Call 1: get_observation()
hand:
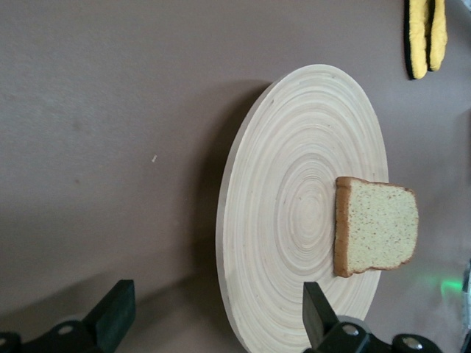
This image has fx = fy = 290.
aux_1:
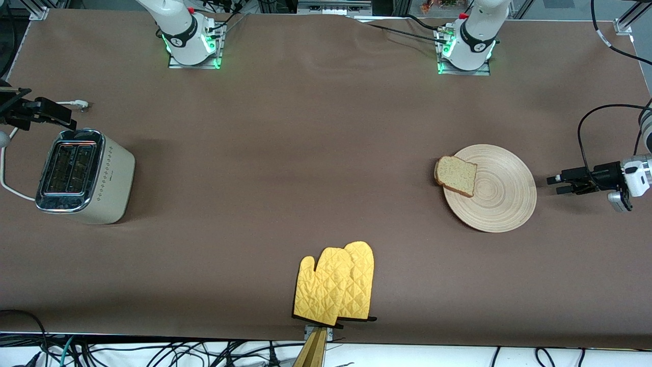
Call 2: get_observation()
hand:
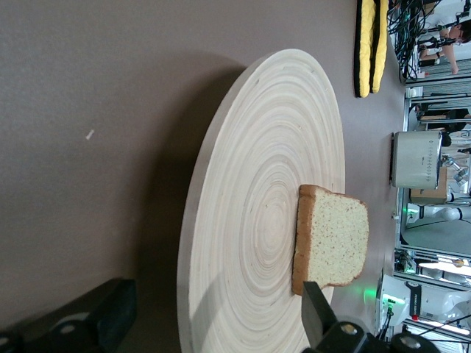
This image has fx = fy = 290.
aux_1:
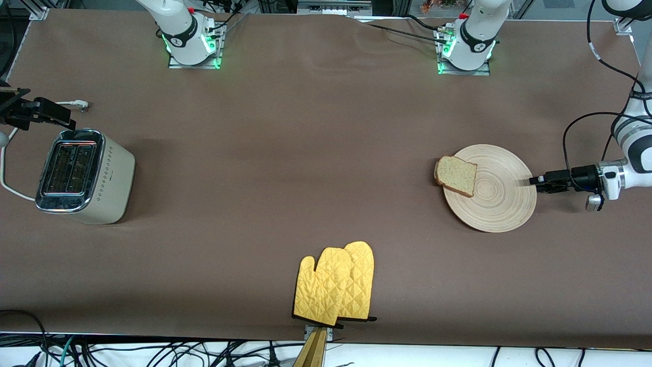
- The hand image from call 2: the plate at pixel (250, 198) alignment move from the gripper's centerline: Right 20 millimetres; up 41 millimetres
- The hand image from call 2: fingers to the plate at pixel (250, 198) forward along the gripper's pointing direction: 68 millimetres
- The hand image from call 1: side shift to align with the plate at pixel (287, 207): Right 59 millimetres
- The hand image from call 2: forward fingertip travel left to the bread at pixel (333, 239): 164 millimetres
